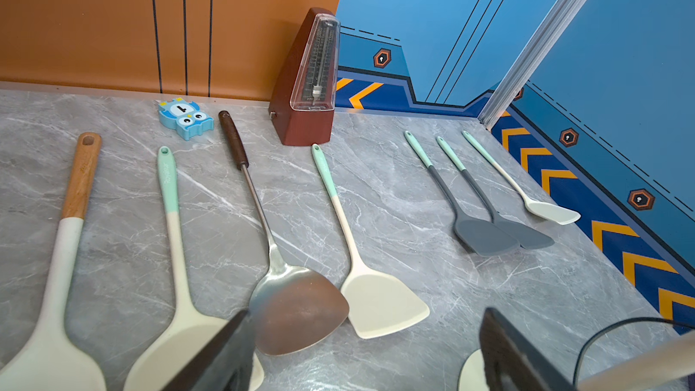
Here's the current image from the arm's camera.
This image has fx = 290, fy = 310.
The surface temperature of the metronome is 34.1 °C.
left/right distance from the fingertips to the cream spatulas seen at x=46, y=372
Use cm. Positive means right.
-24.3
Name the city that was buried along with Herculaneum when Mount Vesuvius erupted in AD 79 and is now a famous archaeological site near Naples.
Pompeii
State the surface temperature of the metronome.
The surface temperature of the metronome is 34.1 °C.
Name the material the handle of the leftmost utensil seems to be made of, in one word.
Wood
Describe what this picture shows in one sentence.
Several spatulas and turners are laid out on a grey marbled surface, with a reddish-brown metronome and a small blue owl-shaped object behind them and the blurry gripper fingers in front.
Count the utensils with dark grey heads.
There are two utensils with dark grey heads.
